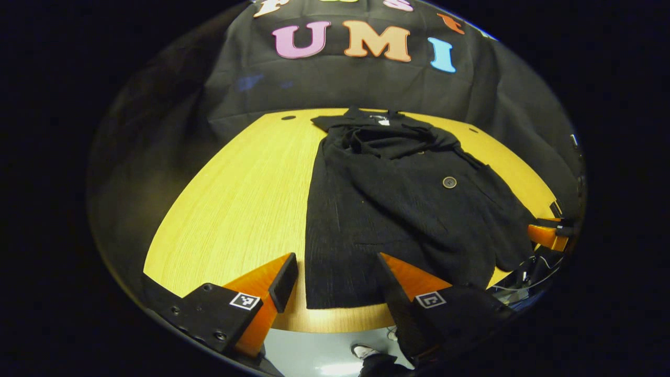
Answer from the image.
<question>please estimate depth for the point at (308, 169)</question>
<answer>263 millimeters</answer>
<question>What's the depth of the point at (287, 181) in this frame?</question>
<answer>241 millimeters</answer>
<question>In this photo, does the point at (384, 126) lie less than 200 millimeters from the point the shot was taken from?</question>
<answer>No</answer>
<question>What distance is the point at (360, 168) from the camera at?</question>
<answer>215 millimeters</answer>
